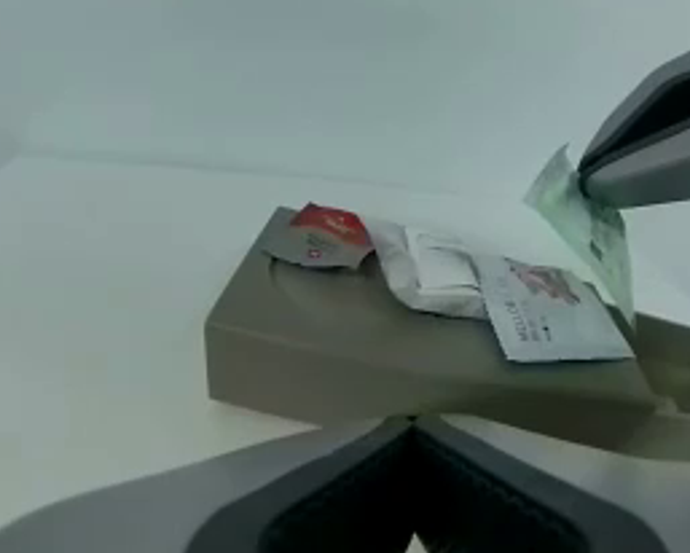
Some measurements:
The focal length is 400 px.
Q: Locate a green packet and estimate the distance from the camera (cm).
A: (583,234), 17.8 centimeters
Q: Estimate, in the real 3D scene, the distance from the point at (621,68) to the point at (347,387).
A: 56.6 centimeters
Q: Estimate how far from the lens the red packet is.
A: 25.5 centimeters
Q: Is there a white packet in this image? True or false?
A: true
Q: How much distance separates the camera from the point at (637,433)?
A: 21.1 centimeters
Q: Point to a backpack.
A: not visible
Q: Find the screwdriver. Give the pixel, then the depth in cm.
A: no screwdriver in view
